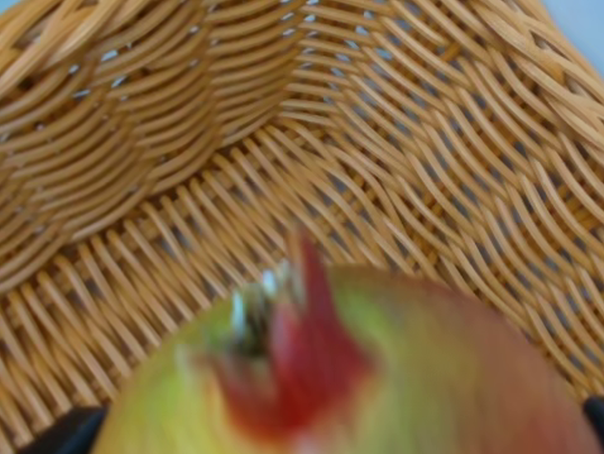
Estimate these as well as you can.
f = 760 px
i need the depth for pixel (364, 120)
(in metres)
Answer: About 0.205 metres from the camera.
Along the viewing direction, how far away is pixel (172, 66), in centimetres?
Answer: I'd say 16.6 centimetres.
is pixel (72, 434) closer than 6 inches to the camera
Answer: yes
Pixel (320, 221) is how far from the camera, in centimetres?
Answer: That's 20.8 centimetres.
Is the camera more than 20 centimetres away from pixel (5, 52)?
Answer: no
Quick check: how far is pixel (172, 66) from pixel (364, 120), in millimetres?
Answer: About 59 millimetres apart.
